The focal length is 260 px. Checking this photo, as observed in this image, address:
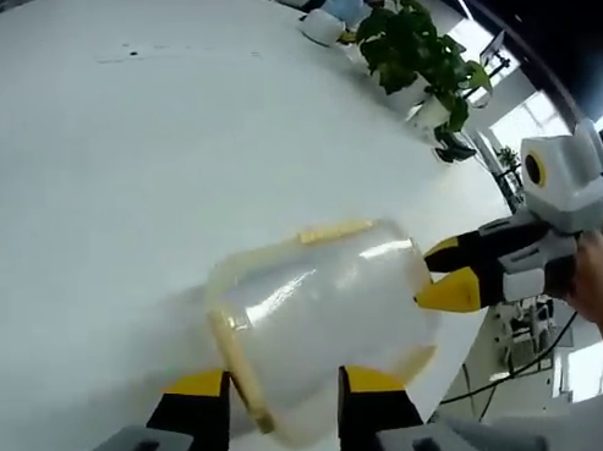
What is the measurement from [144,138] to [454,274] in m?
0.281

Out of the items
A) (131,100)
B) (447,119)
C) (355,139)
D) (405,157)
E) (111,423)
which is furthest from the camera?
(447,119)

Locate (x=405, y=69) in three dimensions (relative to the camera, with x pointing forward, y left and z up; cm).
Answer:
(48.1, -23.5, 36.3)

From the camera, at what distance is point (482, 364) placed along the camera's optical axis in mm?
1649

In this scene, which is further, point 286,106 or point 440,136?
point 440,136

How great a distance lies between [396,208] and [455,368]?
0.249 m

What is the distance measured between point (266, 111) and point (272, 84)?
0.251 ft

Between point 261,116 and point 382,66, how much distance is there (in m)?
0.416

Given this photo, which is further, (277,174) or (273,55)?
(273,55)

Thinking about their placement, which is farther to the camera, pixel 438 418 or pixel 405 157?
pixel 405 157

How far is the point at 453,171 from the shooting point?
1.984ft

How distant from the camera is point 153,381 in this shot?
125mm

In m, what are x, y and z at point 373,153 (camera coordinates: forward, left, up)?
(0.390, -0.113, 0.115)

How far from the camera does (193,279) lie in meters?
0.173

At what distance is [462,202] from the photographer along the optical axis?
54.1 centimetres

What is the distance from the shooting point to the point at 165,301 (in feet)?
0.510

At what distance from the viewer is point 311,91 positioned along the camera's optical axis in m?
0.391

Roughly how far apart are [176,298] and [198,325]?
24 mm

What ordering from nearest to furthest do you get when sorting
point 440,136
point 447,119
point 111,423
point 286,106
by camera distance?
point 111,423 → point 286,106 → point 447,119 → point 440,136

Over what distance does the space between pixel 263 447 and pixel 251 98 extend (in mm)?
367

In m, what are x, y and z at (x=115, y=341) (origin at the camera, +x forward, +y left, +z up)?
(0.124, 0.121, -0.072)

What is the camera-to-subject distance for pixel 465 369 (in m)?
1.499

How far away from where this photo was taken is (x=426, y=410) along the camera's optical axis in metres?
0.222
